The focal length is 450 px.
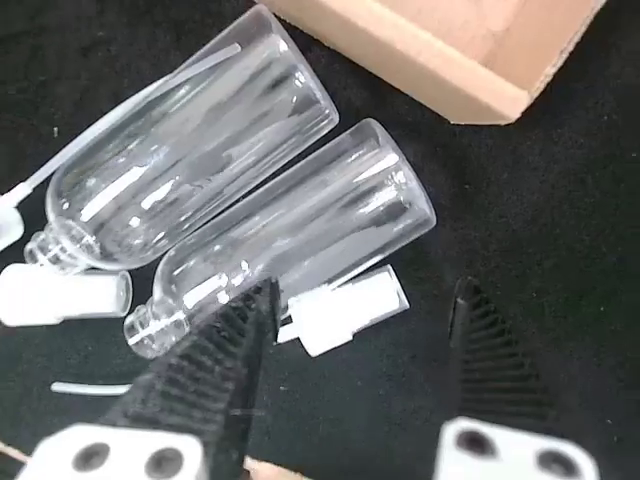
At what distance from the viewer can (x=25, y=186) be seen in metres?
0.170

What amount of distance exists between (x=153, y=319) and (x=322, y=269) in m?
0.062

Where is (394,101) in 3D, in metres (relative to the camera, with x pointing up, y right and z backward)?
(0.049, 0.029, -0.167)

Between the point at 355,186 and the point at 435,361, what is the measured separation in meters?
0.088

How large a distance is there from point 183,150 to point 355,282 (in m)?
0.075

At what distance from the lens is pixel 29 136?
0.556ft

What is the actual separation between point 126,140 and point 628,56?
0.578ft

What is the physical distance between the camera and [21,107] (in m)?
0.167

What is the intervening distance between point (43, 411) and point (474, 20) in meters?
0.231

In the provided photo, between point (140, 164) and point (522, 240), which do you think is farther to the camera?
point (522, 240)

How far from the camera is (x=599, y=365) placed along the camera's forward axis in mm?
189

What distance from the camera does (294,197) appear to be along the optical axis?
0.501 ft

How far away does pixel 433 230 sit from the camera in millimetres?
178

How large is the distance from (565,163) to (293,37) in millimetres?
111

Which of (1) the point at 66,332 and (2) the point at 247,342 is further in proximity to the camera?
(1) the point at 66,332

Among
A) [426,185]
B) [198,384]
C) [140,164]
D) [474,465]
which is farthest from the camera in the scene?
[426,185]

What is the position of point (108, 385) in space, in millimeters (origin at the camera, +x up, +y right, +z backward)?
(-64, -87, -193)

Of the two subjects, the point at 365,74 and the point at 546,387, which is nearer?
the point at 546,387

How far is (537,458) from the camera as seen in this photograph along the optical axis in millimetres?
71

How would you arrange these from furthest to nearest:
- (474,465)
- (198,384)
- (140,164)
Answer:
(140,164)
(198,384)
(474,465)

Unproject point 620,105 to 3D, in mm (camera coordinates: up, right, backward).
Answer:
(47, 112, -167)

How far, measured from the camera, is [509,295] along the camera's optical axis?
183 mm

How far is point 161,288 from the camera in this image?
6.23 inches
